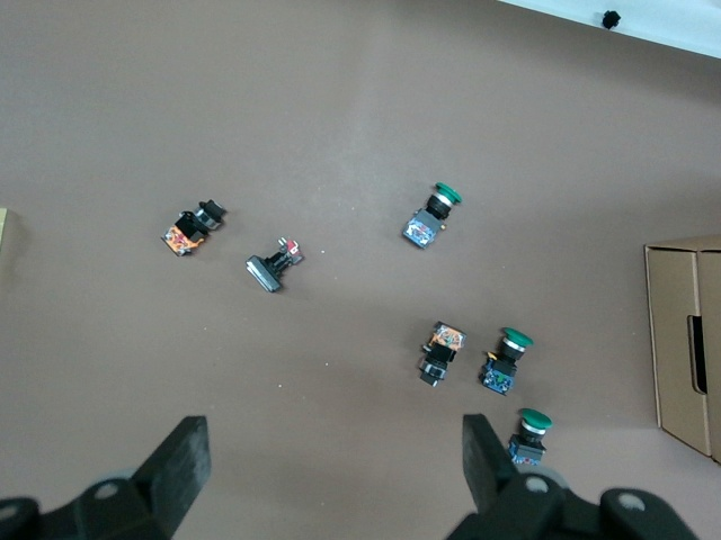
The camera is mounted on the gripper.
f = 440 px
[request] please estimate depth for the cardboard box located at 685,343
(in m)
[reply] Close to 0.501 meters.
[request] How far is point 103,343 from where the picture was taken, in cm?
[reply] It's about 56.5 centimeters away.
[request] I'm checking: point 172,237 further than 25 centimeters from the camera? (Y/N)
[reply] Y.
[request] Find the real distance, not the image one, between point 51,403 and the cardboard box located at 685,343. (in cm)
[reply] About 79.6 centimeters, straight-line.
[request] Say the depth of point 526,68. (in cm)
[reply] Roughly 53.7 centimeters from the viewpoint.
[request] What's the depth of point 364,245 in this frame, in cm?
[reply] The depth is 55.3 centimeters.
